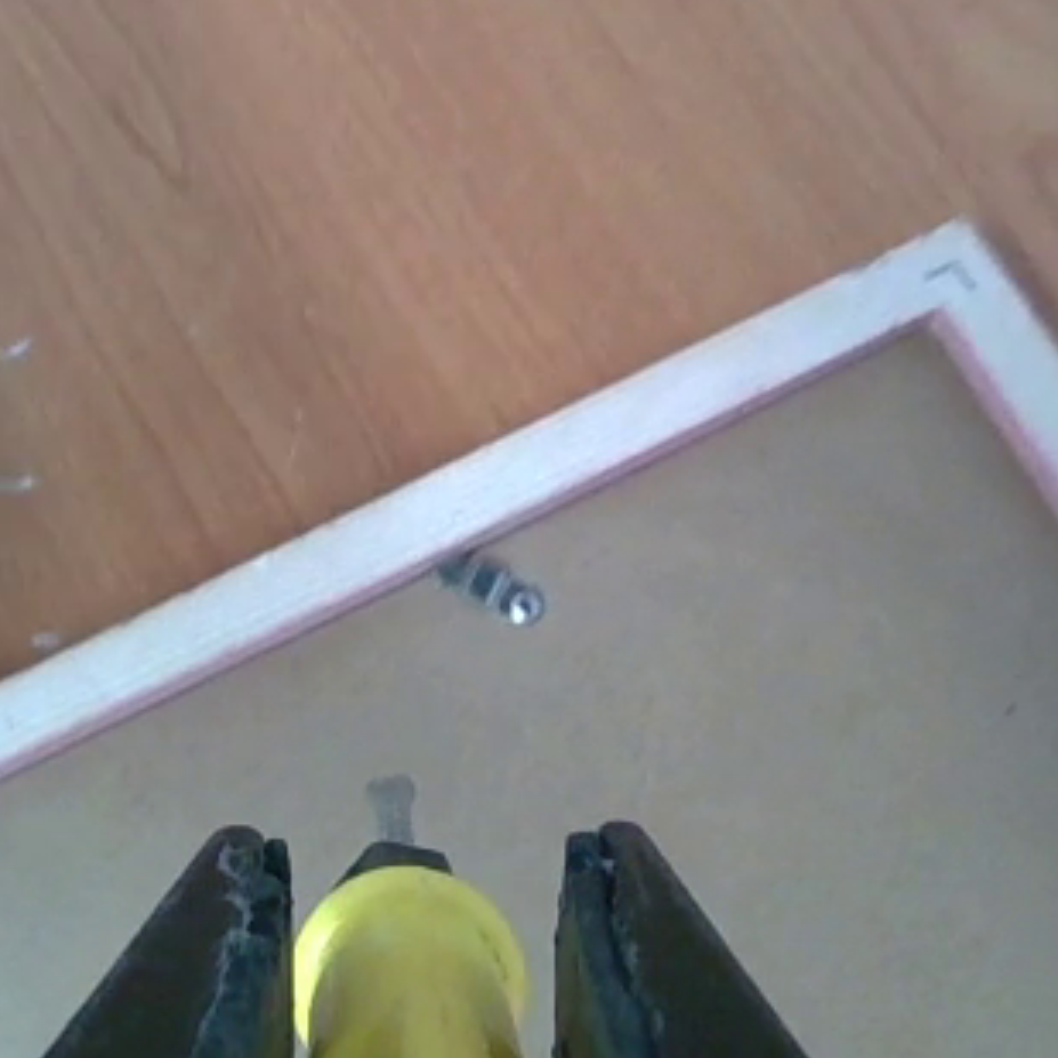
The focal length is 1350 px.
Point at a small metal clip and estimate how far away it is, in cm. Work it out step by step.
Location: (474, 573)
Opposite edges: (454, 562), (543, 614)
Apparent size = √((543 - 454)² + (614 - 562)²) = 103 px
True size ≈ 2.1 cm
Distance = focal length · true size / apparent size = 1350 · 2.1 / 103 = 27.5 cm
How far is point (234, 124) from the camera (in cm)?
31.7
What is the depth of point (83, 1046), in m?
0.063
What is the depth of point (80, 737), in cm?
26.9
